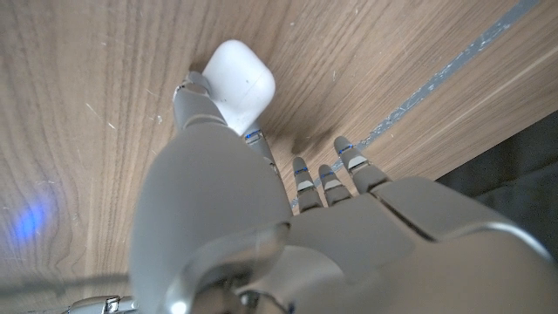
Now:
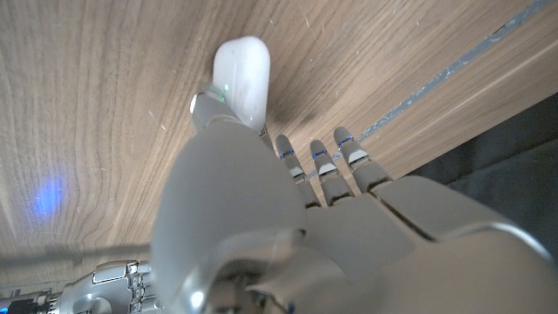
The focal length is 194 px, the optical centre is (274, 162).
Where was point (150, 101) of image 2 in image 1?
[84, 89]
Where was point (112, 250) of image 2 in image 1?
[96, 281]
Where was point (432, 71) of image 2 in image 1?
[459, 40]
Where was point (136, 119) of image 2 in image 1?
[73, 115]
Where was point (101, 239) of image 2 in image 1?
[78, 265]
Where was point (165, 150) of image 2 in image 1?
[123, 156]
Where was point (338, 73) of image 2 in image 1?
[332, 45]
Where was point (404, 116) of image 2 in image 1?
[425, 107]
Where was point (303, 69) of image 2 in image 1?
[284, 38]
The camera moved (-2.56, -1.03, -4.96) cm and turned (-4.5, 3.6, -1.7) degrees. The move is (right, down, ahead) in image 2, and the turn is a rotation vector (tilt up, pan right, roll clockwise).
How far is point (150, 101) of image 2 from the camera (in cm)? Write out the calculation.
Match in image 1: (84, 89)
Lens distortion: small, but non-square pixels can throw off triangulation
Depth by eye ≈ 16.5 cm
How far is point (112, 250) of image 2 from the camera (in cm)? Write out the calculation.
Match in image 1: (96, 281)
Lens distortion: small, but non-square pixels can throw off triangulation
Depth by eye ≈ 40.8 cm
